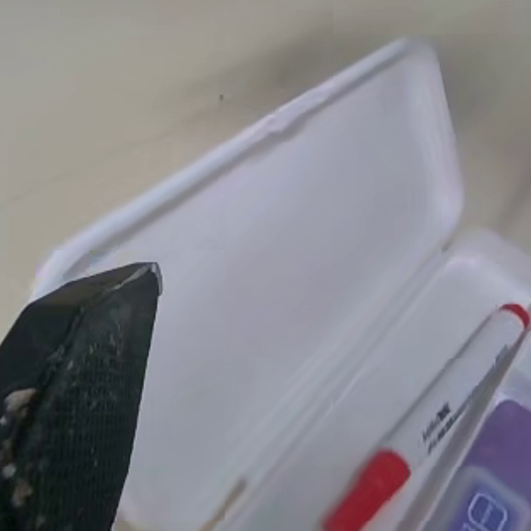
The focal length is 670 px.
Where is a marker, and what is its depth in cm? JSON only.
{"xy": [432, 416], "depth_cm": 23.4}
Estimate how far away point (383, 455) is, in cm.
22.0
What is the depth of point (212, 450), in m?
0.197
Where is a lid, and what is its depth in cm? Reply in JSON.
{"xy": [274, 202], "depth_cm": 21.0}
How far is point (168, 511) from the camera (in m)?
0.186
